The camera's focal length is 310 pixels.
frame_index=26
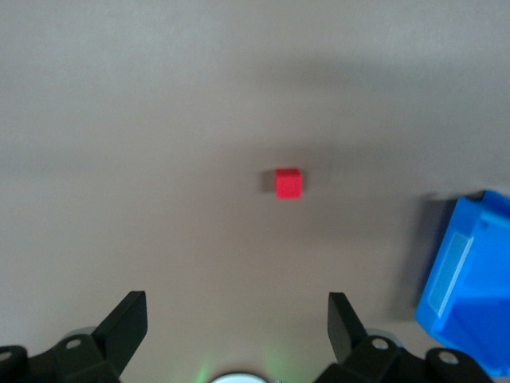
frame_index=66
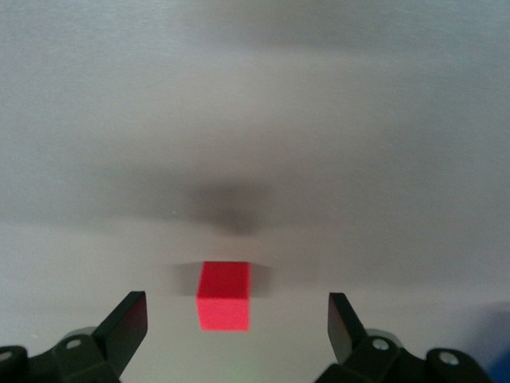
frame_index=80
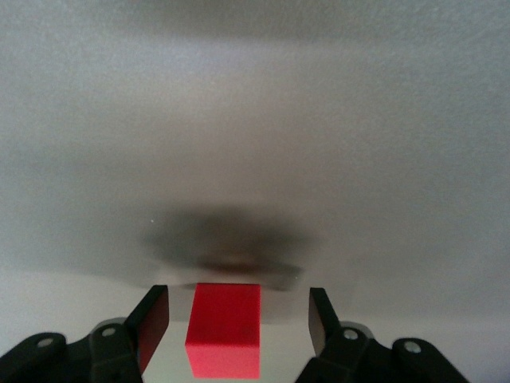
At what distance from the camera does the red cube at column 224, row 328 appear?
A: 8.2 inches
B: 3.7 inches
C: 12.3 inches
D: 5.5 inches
D: 5.5 inches
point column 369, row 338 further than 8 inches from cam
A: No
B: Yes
A: No
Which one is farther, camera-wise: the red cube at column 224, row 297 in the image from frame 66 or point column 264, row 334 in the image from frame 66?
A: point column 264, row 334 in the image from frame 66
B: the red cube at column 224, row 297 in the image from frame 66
A: point column 264, row 334 in the image from frame 66
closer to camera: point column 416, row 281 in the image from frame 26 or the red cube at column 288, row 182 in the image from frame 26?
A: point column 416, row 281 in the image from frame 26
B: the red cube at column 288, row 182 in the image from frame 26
B: the red cube at column 288, row 182 in the image from frame 26
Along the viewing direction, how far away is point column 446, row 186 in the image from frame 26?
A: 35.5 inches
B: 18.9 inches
B: 18.9 inches
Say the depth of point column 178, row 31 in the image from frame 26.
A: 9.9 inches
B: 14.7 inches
B: 14.7 inches
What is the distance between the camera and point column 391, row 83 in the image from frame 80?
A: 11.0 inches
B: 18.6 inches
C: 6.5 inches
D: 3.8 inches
D: 3.8 inches
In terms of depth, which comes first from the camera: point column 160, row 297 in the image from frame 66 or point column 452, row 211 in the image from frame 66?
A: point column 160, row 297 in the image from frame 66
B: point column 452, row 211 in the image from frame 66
B: point column 452, row 211 in the image from frame 66
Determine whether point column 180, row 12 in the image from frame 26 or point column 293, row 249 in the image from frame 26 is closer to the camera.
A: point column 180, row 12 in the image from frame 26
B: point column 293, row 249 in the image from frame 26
A: point column 180, row 12 in the image from frame 26
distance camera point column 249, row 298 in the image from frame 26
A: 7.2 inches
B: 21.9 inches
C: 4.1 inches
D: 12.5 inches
B: 21.9 inches
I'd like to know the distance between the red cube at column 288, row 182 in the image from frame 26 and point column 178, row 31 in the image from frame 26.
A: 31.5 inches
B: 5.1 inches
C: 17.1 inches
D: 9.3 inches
D: 9.3 inches
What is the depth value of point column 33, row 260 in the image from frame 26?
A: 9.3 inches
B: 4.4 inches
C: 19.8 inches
C: 19.8 inches
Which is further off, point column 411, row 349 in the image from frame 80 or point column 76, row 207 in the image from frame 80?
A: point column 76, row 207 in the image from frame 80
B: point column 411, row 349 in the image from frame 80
A: point column 76, row 207 in the image from frame 80
